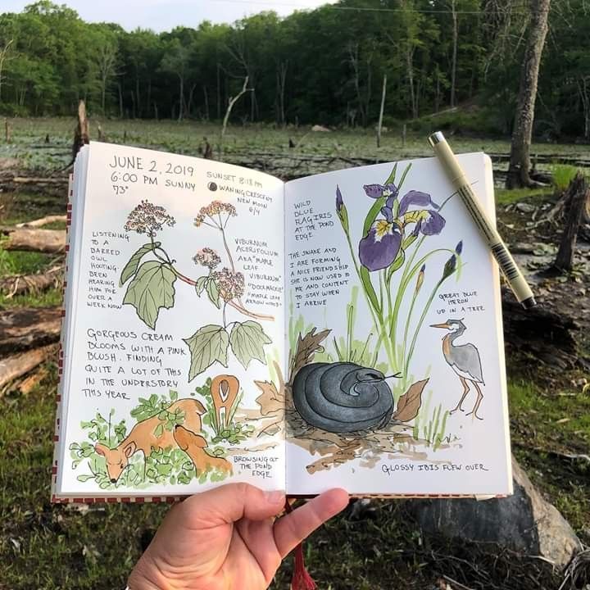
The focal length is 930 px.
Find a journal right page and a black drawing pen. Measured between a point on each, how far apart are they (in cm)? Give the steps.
Journal right page: pixel (393, 335), depth ≈ 60.9 cm
Black drawing pen: pixel (483, 220), depth ≈ 60.1 cm
Difference across the image ≈ 9.4 cm
Depth difference = 60.9 − 60.1 = 0.8 cm
Straight-line distance = √(difference across the image² + depth difference²) = √(9.4² + 0.8²) = 9.4 cm
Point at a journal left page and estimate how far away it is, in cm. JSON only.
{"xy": [171, 327], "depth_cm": 59.3}
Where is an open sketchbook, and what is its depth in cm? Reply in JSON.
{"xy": [279, 333], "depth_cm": 61.4}
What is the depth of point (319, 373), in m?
0.61
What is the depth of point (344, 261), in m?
0.62
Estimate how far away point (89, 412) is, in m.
0.57
